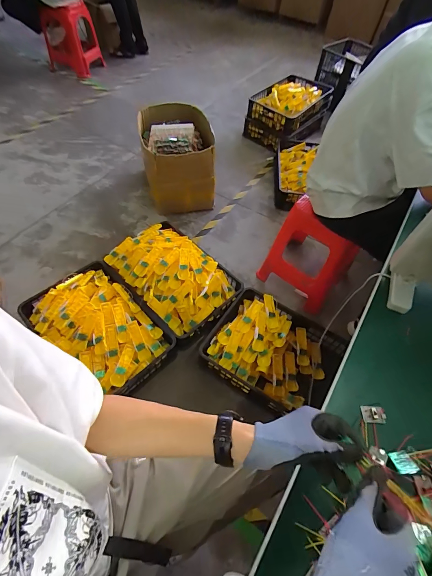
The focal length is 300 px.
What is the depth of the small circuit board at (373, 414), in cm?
49.6
